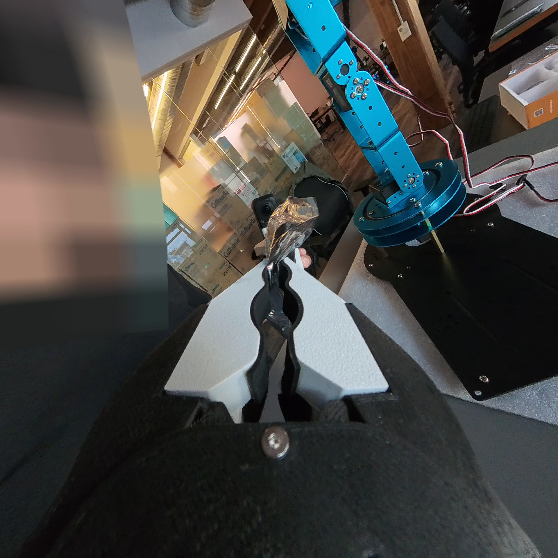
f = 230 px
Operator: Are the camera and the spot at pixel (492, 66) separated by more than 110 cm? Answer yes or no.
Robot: Yes
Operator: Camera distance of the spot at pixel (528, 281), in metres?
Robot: I'd say 0.195 m.
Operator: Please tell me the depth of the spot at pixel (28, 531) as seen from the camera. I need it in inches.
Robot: It's roughly 8.2 in from the lens.
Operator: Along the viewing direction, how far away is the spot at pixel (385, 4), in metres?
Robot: Around 2.253 m.
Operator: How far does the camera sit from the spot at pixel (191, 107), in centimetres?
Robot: Close to 401.1 cm.
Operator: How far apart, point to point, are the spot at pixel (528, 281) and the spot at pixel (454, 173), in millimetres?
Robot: Roughly 122 mm in a straight line.
